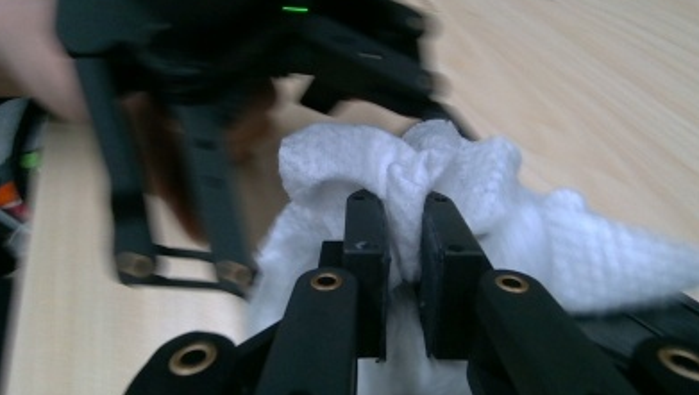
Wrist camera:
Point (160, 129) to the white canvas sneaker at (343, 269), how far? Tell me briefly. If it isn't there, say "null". null
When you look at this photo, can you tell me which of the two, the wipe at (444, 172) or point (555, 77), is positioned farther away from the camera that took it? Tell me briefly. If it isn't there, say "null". Point (555, 77) is deeper.
